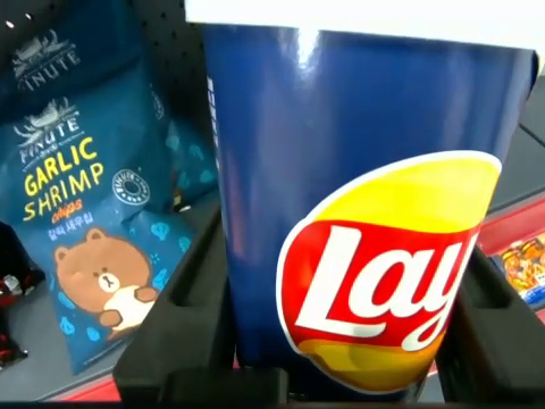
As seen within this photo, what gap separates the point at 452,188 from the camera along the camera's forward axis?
4.6 cm

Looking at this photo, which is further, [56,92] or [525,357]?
[56,92]

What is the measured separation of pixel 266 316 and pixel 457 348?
0.119 feet

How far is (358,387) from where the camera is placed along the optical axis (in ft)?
0.21

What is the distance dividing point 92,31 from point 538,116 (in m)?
0.48

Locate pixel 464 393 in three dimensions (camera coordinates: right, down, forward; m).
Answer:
(0.035, 0.034, 0.063)

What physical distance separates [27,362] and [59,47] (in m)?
0.34

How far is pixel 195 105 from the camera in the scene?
0.50 meters

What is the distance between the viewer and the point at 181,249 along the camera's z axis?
0.34m

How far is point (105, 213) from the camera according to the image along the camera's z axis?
0.31 meters

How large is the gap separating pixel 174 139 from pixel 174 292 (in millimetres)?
375

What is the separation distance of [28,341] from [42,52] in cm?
31.9

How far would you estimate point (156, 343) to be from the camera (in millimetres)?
61

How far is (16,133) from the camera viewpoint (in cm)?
36.1

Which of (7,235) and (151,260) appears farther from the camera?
(7,235)

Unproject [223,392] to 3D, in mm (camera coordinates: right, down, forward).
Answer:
(-7, 27, 52)

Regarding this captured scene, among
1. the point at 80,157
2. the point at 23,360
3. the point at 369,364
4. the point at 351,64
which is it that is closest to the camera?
the point at 351,64

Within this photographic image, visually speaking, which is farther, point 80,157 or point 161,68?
point 161,68

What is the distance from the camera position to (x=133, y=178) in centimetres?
33.0

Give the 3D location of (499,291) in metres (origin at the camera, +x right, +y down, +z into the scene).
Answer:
(0.044, 0.017, 0.067)

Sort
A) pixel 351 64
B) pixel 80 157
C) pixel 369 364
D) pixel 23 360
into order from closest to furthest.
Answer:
pixel 351 64, pixel 369 364, pixel 80 157, pixel 23 360

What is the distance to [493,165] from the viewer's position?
0.05 m

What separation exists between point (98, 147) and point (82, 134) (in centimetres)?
2.1
